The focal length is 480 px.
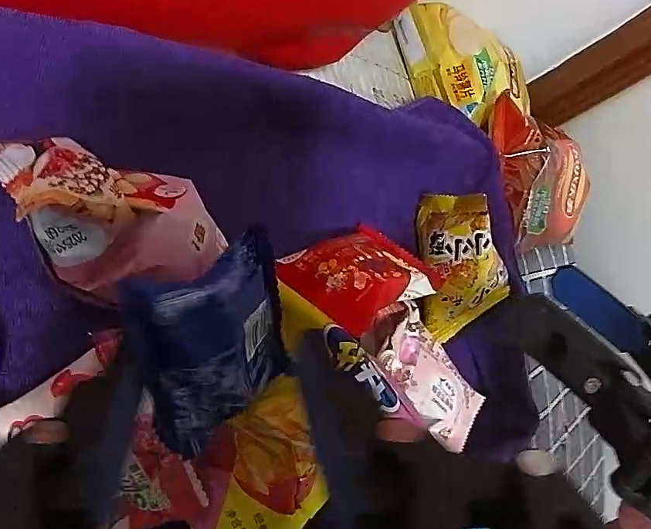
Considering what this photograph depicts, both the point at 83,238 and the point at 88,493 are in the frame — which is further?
the point at 83,238

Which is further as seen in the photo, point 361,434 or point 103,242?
point 103,242

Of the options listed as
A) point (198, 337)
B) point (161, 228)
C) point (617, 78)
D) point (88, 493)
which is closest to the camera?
point (88, 493)

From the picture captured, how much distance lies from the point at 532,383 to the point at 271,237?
27.1 cm

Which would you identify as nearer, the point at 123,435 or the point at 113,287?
the point at 123,435

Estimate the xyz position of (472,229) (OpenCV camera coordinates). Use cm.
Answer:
(8.1, -1.7, 25.0)

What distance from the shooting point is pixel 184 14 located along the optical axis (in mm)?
179

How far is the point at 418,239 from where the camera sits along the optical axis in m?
0.287

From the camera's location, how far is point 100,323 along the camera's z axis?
15.2 centimetres

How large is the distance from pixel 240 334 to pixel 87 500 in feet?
0.196

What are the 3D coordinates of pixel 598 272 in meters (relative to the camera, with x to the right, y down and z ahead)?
(0.401, 0.020, 0.610)

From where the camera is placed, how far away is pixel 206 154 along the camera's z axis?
0.651ft

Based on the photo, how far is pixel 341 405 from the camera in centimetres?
9.3

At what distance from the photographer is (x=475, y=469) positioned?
0.256ft

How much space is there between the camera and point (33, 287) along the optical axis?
14.1cm

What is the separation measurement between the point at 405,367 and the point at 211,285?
144mm

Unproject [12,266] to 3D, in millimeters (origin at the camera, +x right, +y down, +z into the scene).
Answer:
(-106, 3, 137)

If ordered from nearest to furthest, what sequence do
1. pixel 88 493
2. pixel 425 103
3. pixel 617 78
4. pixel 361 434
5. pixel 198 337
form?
1. pixel 88 493
2. pixel 361 434
3. pixel 198 337
4. pixel 425 103
5. pixel 617 78

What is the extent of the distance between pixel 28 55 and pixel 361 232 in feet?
0.571

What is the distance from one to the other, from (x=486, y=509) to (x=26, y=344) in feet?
0.473

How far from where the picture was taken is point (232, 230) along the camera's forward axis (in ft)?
0.666

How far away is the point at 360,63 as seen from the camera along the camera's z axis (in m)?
0.320

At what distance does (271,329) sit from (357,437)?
5.9 centimetres
